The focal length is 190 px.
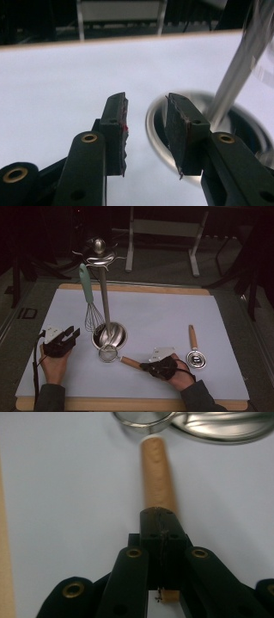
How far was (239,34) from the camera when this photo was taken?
50.3cm

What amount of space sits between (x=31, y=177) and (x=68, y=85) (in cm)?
22.7

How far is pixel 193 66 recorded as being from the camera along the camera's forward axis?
34.7 centimetres

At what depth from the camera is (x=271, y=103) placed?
286 millimetres

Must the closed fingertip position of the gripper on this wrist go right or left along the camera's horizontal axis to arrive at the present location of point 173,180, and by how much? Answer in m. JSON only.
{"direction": "right", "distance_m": 0.029}

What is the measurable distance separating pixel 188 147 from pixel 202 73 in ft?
0.91

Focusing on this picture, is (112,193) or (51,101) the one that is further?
(51,101)

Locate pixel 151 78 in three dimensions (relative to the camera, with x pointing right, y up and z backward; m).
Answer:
(0.022, 0.039, -0.302)

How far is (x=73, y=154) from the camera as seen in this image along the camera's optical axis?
6.2 centimetres

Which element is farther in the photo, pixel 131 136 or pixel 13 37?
pixel 13 37

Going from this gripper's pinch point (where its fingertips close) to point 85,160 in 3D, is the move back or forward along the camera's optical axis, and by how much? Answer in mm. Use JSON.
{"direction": "back", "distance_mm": 53}

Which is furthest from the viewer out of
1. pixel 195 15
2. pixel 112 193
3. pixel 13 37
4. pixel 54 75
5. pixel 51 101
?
pixel 195 15

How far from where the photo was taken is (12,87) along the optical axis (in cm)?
24.8

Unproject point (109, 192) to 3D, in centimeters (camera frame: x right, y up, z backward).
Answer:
(-2.4, -7.8, -16.1)

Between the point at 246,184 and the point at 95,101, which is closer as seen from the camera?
the point at 246,184

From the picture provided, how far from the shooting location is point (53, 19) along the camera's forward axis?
1.39 metres

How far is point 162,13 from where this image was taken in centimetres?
170.1

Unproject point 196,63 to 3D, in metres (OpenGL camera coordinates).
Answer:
(0.113, 0.076, -0.357)

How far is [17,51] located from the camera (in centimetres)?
32.0

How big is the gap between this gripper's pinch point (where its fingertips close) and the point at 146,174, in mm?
93

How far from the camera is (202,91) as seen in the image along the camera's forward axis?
11.45 inches

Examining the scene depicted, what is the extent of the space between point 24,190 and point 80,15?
165.0 cm

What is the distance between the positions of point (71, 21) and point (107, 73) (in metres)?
1.71

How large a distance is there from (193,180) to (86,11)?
1619 mm

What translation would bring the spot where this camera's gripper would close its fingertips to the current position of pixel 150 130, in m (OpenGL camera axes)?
(0.010, -0.029, -0.103)

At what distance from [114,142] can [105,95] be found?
18.6cm

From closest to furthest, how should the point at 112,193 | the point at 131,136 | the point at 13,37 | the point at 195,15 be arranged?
the point at 112,193
the point at 131,136
the point at 13,37
the point at 195,15
